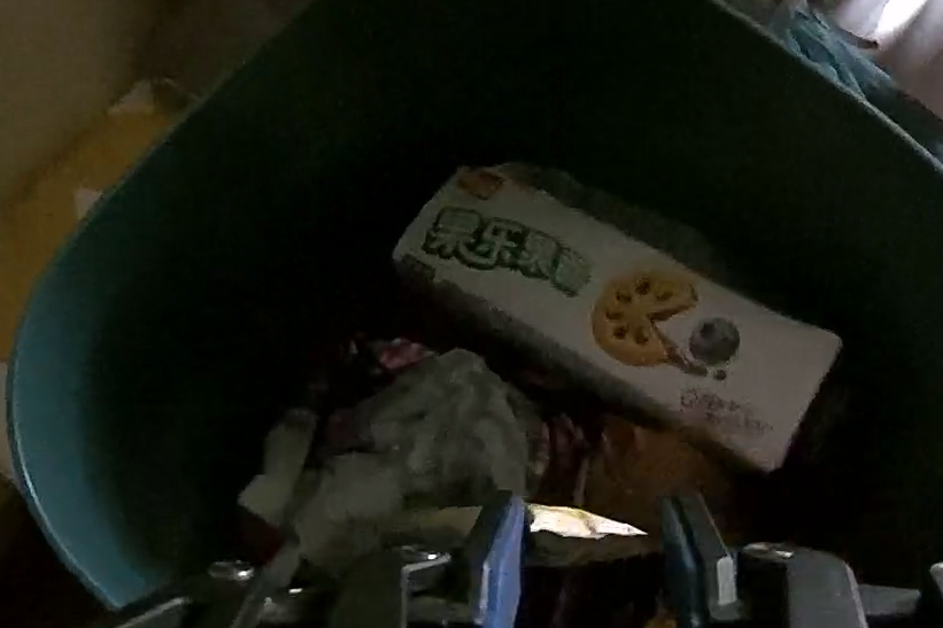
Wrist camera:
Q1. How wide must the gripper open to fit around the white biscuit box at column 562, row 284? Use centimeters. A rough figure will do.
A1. 5 centimeters

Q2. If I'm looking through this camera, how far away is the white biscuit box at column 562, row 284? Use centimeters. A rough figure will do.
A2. 30 centimeters

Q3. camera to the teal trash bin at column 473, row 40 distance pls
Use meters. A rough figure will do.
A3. 0.26 meters

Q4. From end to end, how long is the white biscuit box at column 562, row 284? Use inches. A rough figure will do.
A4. 6 inches

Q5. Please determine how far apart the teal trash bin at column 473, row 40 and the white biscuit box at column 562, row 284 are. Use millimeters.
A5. 90 millimeters

